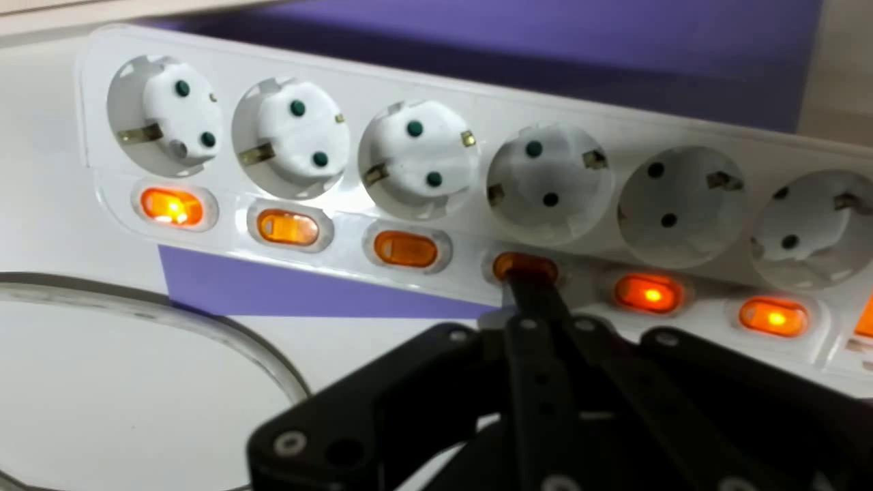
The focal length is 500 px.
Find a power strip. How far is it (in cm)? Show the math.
Location: (352, 152)
Endpoints: (461, 298), (499, 87)
Apparent size = √((499 - 461)² + (298 - 87)²) = 214 px
Physical size ≈ 7.2 cm
Depth = focal length · physical size / apparent size = 500 · 7.2 / 214 = 16.8 cm
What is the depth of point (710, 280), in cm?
16.6
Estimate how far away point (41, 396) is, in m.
0.26
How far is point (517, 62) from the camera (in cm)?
18.2
